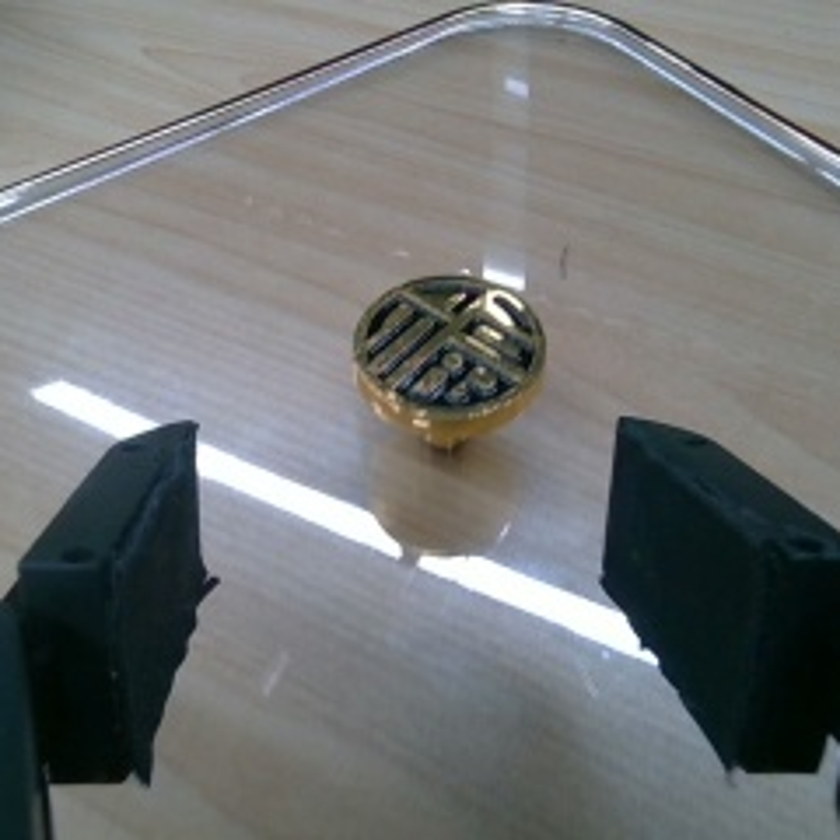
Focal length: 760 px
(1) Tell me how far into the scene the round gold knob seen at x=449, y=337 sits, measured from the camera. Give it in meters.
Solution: 0.130 m
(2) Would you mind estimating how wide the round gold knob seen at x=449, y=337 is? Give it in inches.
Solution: 1.2 in
